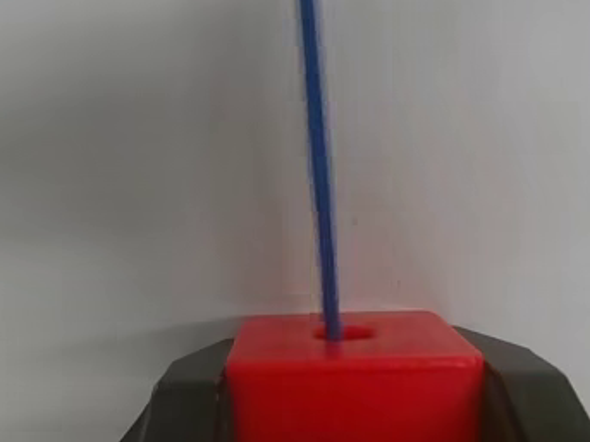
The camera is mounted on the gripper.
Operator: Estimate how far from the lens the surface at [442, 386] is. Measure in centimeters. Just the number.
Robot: 7.3
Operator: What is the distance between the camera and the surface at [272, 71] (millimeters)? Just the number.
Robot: 95
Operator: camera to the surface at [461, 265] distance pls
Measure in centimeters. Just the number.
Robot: 9.8
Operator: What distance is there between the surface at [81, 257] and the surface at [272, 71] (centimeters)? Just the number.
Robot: 3.9
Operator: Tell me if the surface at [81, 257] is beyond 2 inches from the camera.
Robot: yes
